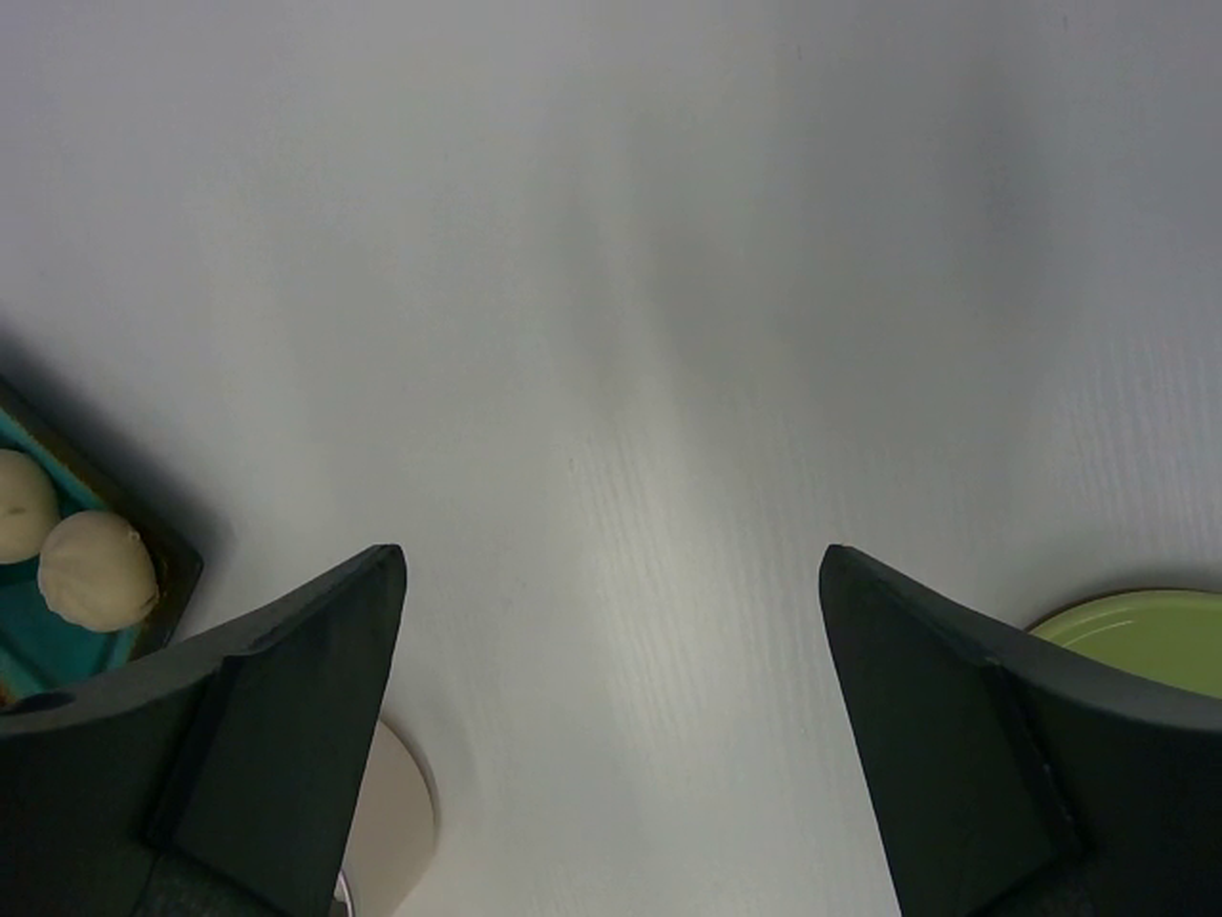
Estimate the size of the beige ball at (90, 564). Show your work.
Real size ≈ 5.6 cm
Edges: (67, 517), (122, 627)
Size in the image = √((122 - 67)² + (627 - 517)²) = 123 px
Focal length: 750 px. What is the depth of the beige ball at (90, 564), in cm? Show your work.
Depth = focal length × real size / size in the image = 750 × 5.6 / 123 = 34.1 cm
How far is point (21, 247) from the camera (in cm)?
36.8
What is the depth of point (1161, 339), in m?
0.215
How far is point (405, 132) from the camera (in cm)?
28.5
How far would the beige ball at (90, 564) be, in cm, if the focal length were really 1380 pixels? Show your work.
Depth = focal length × real size / size in the image = 1380 × 5.6 / 123 = 62.8 cm
